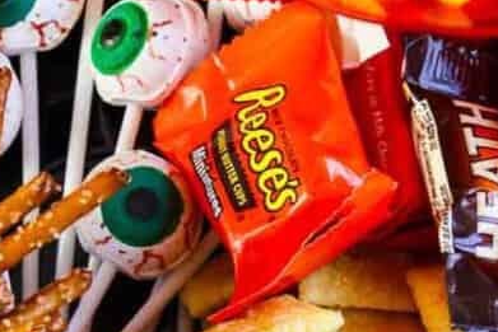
Distance of the white lollipop stick @ (152, 309) relative to the orange candy wrapper @ (274, 152)? Answer in a sentence. The distance is about 4.8 cm.
Give an estimate of the distance between pixel (103, 328) and the lollipop stick @ (31, 153). Answer in a sentence. They're about 4.2 cm apart.
Work out how far the orange candy wrapper @ (274, 152) is from the camera's viewpoint. Tell me briefly. Estimated at 56.6 cm.
What distance separates pixel (167, 122) from pixel (112, 121)? Answer in a sentence. The distance is about 2.5 cm.
Camera distance of the lollipop stick @ (31, 153)? Tell me briefly. Around 59.8 cm.
what is distance of pixel (103, 328) to the camera
Answer in a sentence. It's roughly 59.7 cm from the lens.
the depth at the white lollipop stick @ (152, 309)? Answer in a sentence. It's 59.1 cm away.
Pixel (51, 1) is how far from the camera? Answer in a sentence. Its depth is about 59.2 cm.
